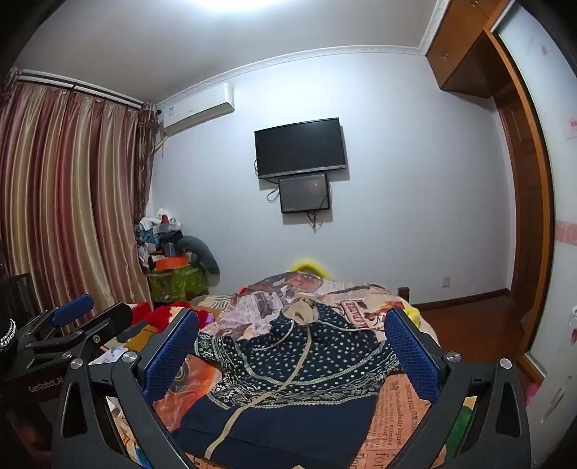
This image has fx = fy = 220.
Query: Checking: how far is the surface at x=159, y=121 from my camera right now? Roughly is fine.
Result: ~7 feet
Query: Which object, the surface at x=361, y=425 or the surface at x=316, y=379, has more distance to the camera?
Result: the surface at x=316, y=379
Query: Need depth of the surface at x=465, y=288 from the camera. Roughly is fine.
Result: ~5 feet
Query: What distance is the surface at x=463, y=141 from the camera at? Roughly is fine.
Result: ~5 feet
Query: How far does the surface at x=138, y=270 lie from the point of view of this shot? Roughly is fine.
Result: ~6 feet
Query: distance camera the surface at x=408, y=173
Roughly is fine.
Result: ~5 feet
